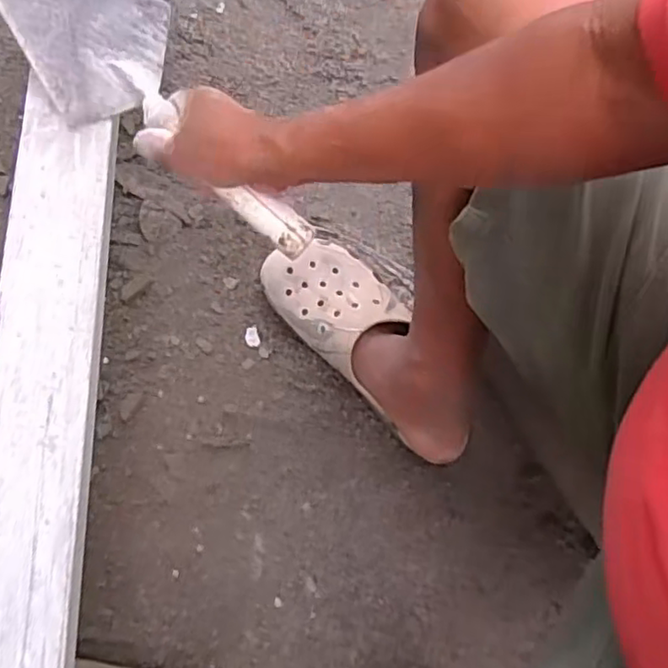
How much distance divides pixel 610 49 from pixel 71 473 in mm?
432

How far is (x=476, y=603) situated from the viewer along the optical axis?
28.49 inches

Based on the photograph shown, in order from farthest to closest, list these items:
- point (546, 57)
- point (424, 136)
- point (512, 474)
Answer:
point (512, 474) → point (424, 136) → point (546, 57)

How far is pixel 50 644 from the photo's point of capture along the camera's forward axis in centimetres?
45.3

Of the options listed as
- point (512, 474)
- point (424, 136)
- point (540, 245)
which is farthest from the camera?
point (512, 474)

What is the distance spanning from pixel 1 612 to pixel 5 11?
0.453 metres

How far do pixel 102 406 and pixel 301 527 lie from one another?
0.799 ft

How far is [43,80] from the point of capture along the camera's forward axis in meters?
0.511

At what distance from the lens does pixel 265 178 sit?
0.471m

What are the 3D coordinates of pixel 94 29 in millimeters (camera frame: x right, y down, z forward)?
(-201, -255, 501)

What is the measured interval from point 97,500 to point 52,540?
219mm

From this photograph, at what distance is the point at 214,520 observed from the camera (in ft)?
2.270

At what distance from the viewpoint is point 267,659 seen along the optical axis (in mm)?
682

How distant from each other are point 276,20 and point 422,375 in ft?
1.773

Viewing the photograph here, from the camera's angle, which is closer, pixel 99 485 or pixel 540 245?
pixel 540 245

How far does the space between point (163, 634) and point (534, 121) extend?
57.6 centimetres

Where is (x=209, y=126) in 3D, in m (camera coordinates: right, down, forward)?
(-0.090, -0.151, 0.453)

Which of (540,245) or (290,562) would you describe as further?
(290,562)

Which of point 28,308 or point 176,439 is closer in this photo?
point 28,308

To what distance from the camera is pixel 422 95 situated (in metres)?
0.375

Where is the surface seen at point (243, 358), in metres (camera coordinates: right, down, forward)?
(-0.103, 0.024, 0.741)

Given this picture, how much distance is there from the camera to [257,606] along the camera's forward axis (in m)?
0.692

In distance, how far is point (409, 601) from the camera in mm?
720
